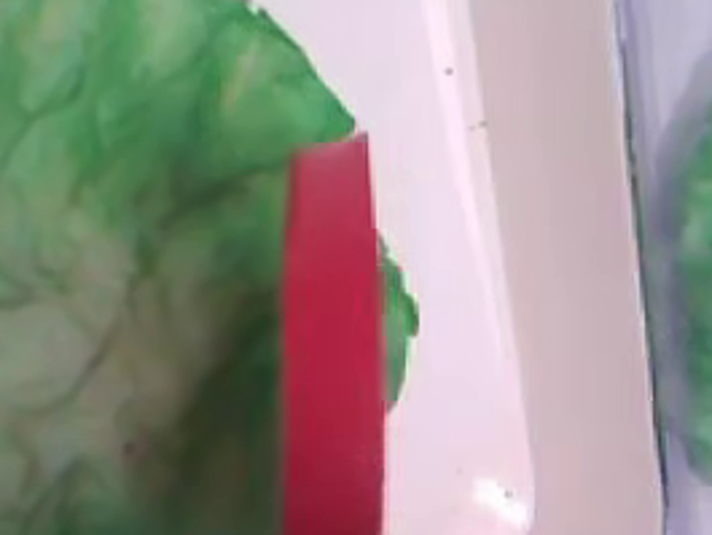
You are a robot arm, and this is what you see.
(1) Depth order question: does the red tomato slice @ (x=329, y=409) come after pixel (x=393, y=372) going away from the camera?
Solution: Nope
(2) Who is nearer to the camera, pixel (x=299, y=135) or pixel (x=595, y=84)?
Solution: Pixel (x=299, y=135)
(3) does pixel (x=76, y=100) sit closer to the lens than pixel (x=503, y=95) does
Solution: Yep
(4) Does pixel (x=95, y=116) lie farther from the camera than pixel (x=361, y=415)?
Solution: Yep
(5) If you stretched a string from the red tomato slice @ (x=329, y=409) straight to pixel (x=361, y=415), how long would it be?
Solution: 3 millimeters
